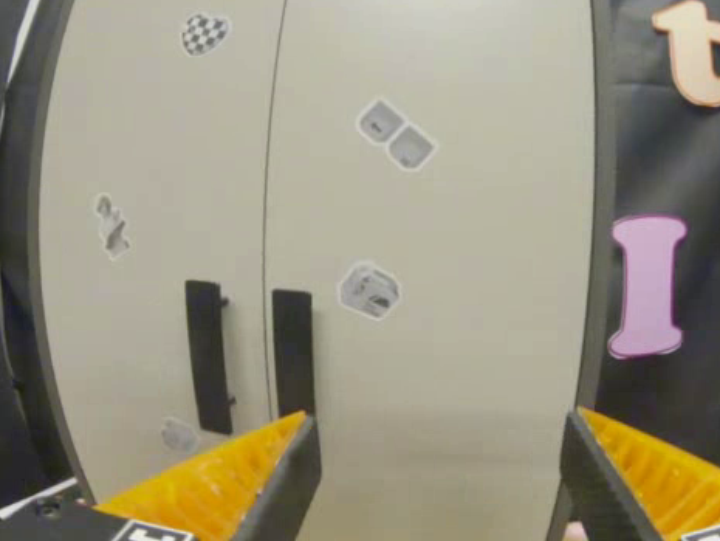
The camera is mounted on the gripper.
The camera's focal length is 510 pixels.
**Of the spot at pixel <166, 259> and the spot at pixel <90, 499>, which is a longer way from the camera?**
spot at pixel <90, 499>

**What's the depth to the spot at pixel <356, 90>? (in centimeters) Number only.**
35.7

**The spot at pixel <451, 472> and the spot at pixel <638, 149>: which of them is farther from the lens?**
spot at pixel <638, 149>

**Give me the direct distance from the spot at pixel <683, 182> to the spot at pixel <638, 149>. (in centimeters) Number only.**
11.9

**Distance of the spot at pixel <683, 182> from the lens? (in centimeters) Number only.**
79.4

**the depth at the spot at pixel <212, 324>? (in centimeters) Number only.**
37.1

